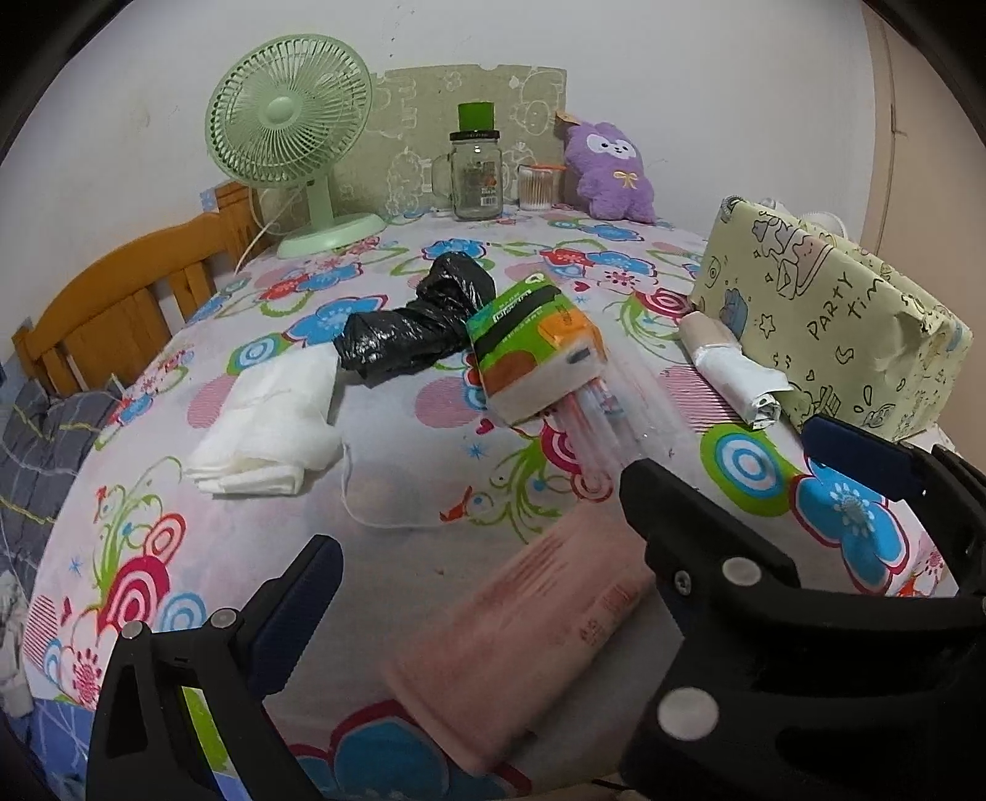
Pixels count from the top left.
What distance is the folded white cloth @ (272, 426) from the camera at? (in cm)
13.7 cm
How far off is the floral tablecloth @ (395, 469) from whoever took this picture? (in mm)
153 mm
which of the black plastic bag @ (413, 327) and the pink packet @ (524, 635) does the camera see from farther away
The black plastic bag
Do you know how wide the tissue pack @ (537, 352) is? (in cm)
5.4 cm
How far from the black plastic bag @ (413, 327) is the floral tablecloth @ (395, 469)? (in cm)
8.2 cm
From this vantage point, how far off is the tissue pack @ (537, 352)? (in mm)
152 mm
